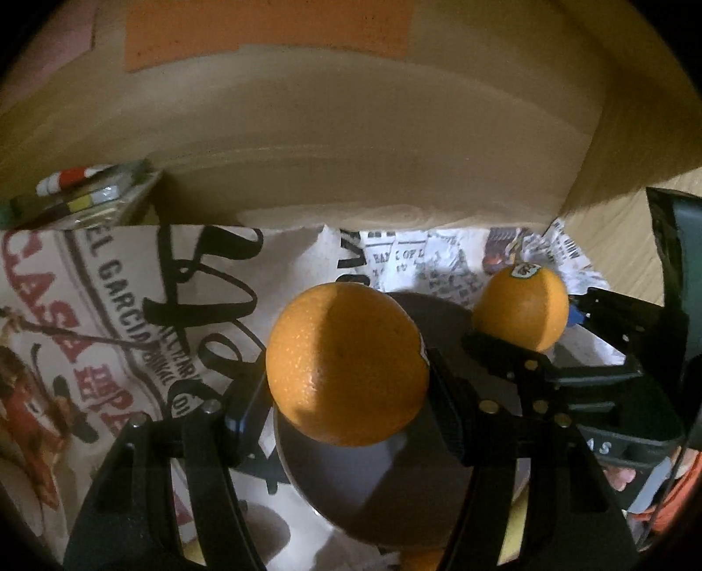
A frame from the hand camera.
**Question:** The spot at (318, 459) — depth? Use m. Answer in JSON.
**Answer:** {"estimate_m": 0.135}

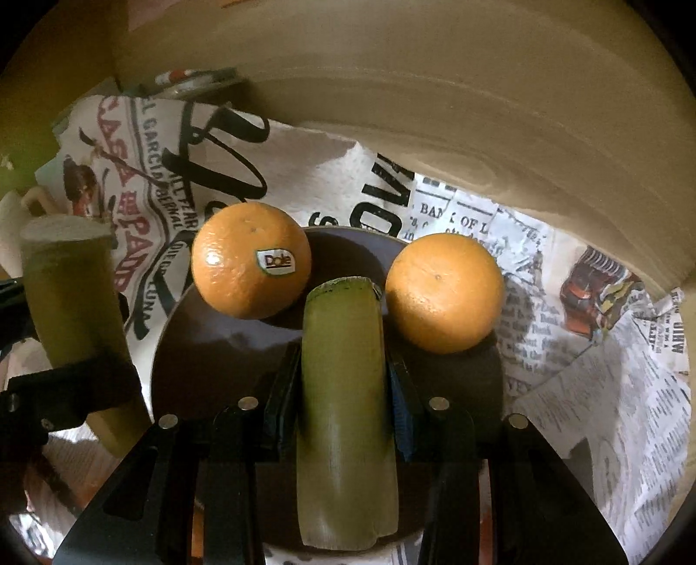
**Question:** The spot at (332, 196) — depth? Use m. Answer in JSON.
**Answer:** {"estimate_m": 0.200}

